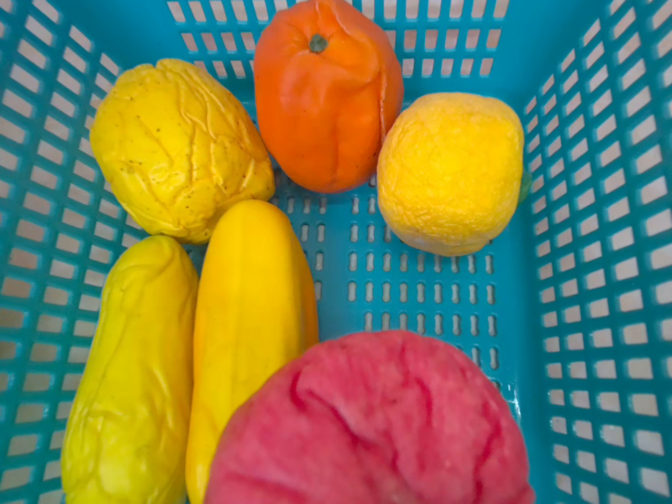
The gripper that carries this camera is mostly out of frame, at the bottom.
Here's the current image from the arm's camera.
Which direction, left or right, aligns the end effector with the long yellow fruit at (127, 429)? left
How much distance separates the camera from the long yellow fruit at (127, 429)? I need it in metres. roughly 0.127 m
